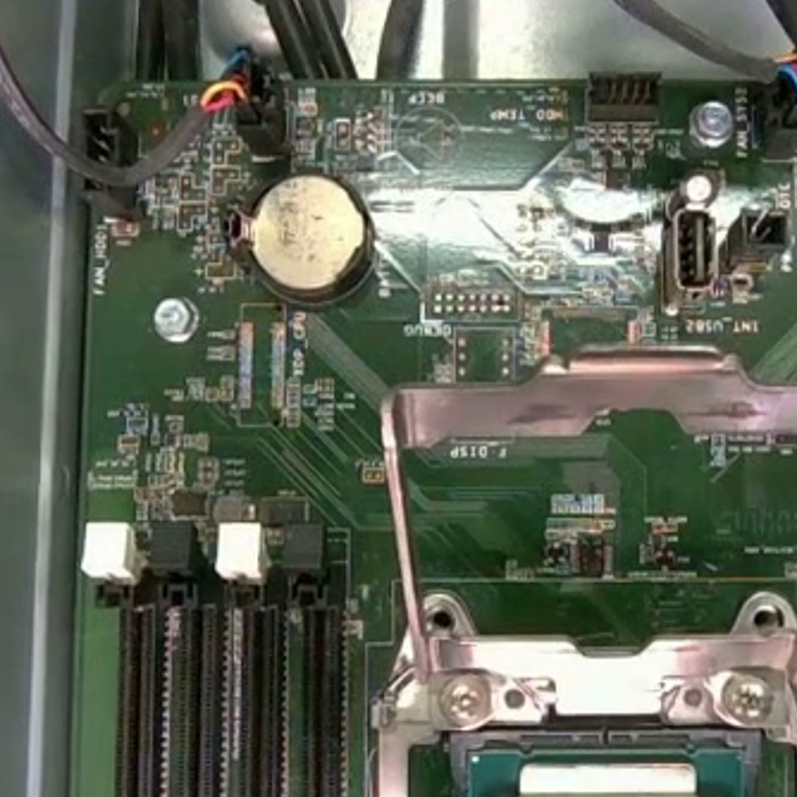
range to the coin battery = 0.161 m
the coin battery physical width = 0.023 m
